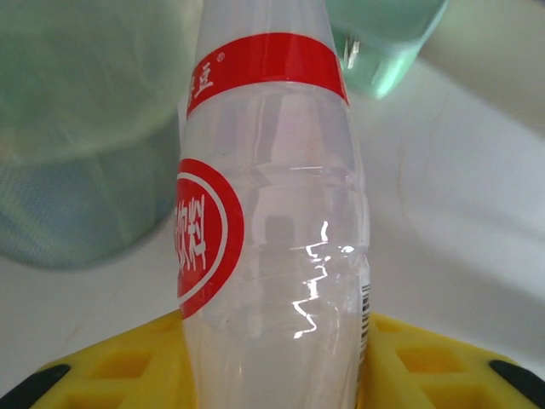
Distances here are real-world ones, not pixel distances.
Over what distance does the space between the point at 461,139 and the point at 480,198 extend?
4.14 inches

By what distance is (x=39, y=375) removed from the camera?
61 millimetres

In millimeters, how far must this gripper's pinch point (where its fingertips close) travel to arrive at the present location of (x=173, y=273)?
278

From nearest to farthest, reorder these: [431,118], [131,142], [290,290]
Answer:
1. [290,290]
2. [131,142]
3. [431,118]

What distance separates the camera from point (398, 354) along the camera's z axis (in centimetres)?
6.7

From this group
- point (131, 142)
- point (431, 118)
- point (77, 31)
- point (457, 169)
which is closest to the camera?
point (131, 142)

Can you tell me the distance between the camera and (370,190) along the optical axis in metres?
0.432

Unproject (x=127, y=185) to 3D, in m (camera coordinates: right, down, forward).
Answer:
(-0.114, -0.015, 0.261)

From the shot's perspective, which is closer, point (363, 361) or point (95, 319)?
point (363, 361)

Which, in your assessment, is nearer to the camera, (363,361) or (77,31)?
(363,361)

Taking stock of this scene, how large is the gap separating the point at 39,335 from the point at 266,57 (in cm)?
34.9

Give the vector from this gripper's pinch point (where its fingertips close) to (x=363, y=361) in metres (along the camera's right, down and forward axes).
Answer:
(0.019, 0.001, -0.017)

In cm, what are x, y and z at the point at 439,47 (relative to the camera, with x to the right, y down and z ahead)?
(31.4, -29.5, 62.4)

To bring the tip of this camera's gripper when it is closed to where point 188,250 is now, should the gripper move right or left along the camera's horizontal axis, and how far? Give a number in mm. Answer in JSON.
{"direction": "left", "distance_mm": 18}

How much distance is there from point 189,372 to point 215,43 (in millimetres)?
73

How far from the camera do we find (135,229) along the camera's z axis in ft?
1.073

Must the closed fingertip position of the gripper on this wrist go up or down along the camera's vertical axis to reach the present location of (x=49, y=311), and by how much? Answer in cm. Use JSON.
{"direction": "down", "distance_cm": 6.7}

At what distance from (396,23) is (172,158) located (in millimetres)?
388

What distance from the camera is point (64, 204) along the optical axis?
0.229 meters

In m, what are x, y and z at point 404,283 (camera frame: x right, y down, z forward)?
(0.148, 0.089, 0.375)

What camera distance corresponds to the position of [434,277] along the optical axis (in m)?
0.384

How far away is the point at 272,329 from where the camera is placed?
2.34 inches

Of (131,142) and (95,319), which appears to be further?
(95,319)

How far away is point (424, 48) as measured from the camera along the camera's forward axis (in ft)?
2.091

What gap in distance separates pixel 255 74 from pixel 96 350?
2.63 inches

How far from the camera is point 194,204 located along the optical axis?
0.216ft

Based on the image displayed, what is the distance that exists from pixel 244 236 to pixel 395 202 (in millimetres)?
400
